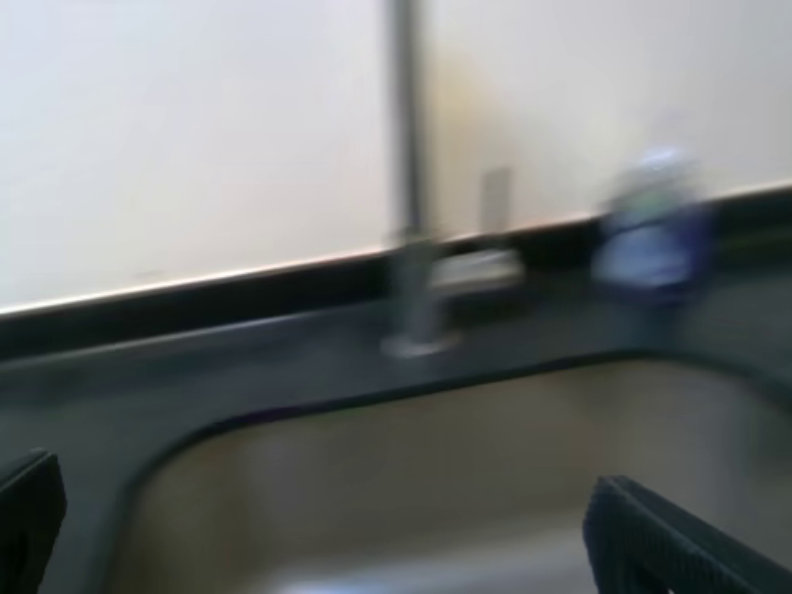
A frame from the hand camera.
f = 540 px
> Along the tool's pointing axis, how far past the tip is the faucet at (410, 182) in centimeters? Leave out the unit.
31
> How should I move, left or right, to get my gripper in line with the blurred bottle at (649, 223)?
right
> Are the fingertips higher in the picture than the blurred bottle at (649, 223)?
no
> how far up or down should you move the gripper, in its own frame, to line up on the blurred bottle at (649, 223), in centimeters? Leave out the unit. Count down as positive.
7
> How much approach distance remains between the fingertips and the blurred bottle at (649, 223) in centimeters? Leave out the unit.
35
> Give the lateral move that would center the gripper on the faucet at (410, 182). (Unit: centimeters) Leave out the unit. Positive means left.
-5
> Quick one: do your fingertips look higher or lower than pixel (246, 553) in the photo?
higher
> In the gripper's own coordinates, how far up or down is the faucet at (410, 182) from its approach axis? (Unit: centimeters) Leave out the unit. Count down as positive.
3
